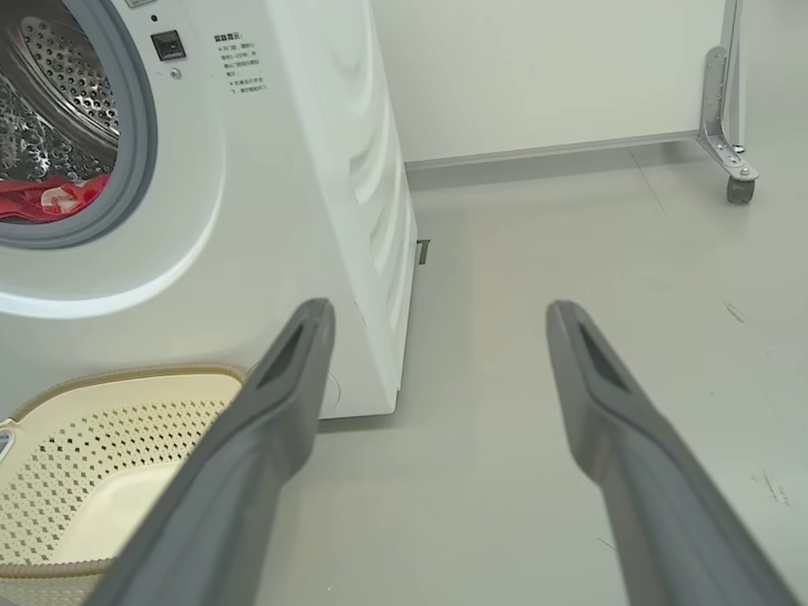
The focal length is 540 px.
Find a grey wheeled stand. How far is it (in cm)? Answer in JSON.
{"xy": [723, 151], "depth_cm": 96.4}
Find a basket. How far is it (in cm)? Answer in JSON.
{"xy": [32, 536], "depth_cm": 56.4}
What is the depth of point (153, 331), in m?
0.572
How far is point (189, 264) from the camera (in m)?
0.518
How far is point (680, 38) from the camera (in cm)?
91.9
